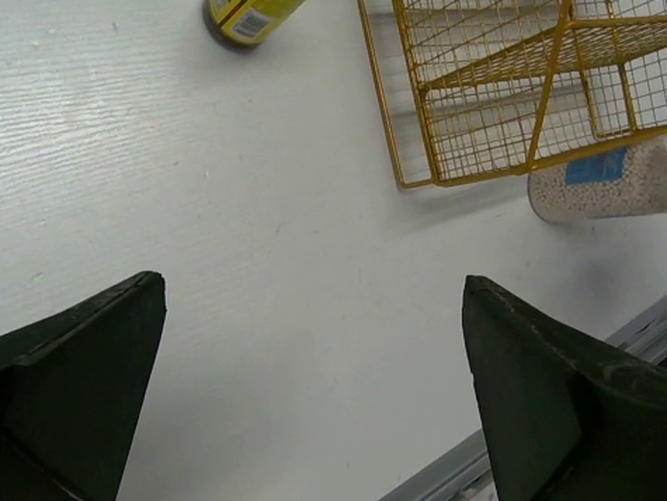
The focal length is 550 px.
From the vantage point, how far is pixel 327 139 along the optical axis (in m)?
0.382

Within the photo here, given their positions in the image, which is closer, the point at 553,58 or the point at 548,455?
the point at 548,455

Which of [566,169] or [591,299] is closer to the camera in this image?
[566,169]

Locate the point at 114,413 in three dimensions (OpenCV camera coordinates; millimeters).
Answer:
(-46, 34, 118)

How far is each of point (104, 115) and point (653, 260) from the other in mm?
553

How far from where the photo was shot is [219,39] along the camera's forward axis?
0.342m

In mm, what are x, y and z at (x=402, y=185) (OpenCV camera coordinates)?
(51, -48, 405)

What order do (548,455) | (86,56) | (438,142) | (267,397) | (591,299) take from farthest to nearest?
(591,299) > (438,142) > (267,397) > (86,56) > (548,455)

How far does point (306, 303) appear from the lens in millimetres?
373

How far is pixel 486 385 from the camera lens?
127 mm

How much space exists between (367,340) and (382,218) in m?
0.089

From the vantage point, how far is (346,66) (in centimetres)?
39.0

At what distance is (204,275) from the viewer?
0.337 meters

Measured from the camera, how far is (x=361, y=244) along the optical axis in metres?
0.395

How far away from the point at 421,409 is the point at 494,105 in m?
0.256

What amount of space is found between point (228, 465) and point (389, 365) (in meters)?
0.132

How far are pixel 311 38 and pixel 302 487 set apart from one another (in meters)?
0.304

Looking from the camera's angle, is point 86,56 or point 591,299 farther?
point 591,299

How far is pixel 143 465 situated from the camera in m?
0.318

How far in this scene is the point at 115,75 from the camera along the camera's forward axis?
31.0 cm

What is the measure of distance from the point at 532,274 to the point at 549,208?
60 millimetres

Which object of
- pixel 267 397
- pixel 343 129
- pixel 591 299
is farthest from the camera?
pixel 591 299

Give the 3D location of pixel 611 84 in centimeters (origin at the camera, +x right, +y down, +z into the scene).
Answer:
(28.3, -16.8, 54.9)
